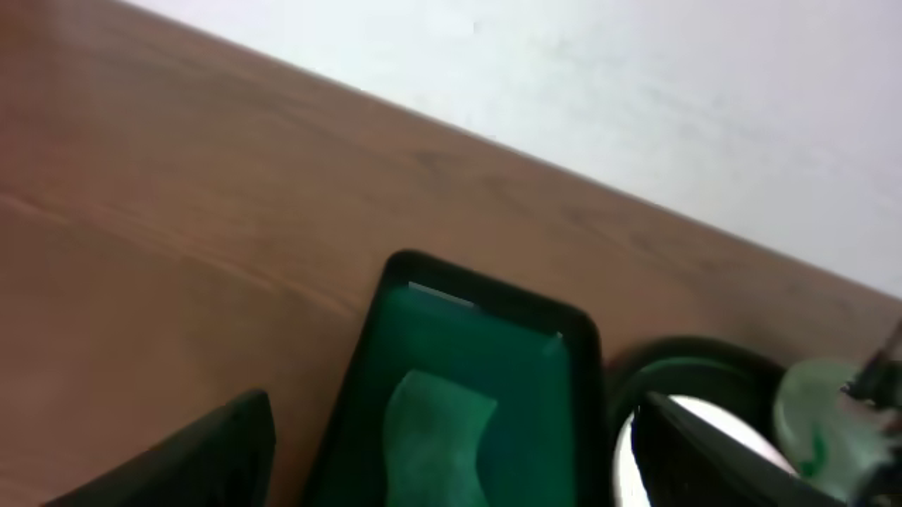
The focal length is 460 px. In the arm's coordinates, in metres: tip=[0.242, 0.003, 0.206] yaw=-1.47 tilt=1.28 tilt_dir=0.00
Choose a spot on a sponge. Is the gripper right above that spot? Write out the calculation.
Sponge: pixel (439, 414)
Where the gripper would land: below the picture
Offset right in the picture ≈ 0.056 m
Offset up in the picture ≈ 0.099 m
Picture right, in the arm's axes = (cos(yaw), sin(yaw)) = (cos(-1.47), sin(-1.47)) = (0.101, -0.995)
Picture up, in the arm's axes = (-sin(yaw), cos(yaw)) = (0.995, 0.101)
Move = offset right · picture right + offset up · picture up = 0.056 · (0.101, -0.995) + 0.099 · (0.995, 0.101) = (0.104, -0.046) m
Goal = tip + move = (0.242, 0.003) + (0.104, -0.046) = (0.346, -0.043) m
Length of the move = √(0.104² + (-0.046)²) = 0.114 m
Lined up (within 0.02 m)? 0.114 ≥ 0.02, so no
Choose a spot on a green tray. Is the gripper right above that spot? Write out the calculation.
Green tray: pixel (543, 351)
Where the gripper would land: below the picture
Offset right in the picture ≈ 0.157 m
Offset up in the picture ≈ 0.186 m
Picture right, in the arm's axes = (cos(yaw), sin(yaw)) = (cos(-1.47), sin(-1.47)) = (0.101, -0.995)
Picture up, in the arm's axes = (-sin(yaw), cos(yaw)) = (0.995, 0.101)
Move = offset right · picture right + offset up · picture up = 0.157 · (0.101, -0.995) + 0.186 · (0.995, 0.101) = (0.201, -0.137) m
Goal = tip + move = (0.242, 0.003) + (0.201, -0.137) = (0.443, -0.134) m
Length of the move = √(0.201² + (-0.137)²) = 0.243 m
Lined up (within 0.02 m)? 0.243 ≥ 0.02, so no
